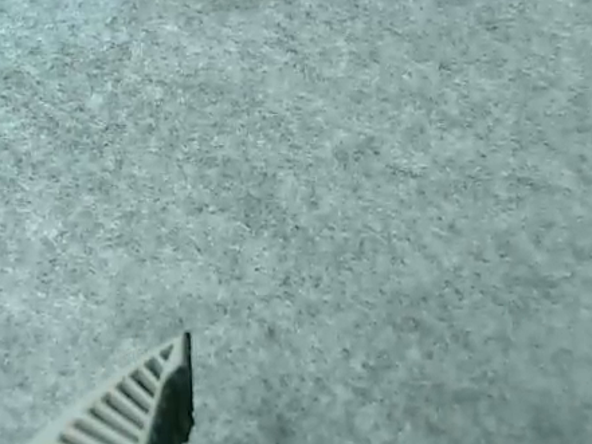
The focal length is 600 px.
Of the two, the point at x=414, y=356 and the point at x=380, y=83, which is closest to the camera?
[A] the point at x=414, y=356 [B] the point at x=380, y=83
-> A
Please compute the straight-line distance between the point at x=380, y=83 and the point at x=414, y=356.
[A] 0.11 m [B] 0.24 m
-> A
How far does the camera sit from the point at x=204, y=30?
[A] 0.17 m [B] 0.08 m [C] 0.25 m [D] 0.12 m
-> C
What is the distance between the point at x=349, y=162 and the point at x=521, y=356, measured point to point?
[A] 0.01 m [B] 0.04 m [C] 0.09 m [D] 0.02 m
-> C
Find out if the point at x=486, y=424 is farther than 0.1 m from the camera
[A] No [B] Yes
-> B
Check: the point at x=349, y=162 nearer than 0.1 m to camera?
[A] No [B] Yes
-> A
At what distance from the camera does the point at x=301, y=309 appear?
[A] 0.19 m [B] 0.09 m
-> A
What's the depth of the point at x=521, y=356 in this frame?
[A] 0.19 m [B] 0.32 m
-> A
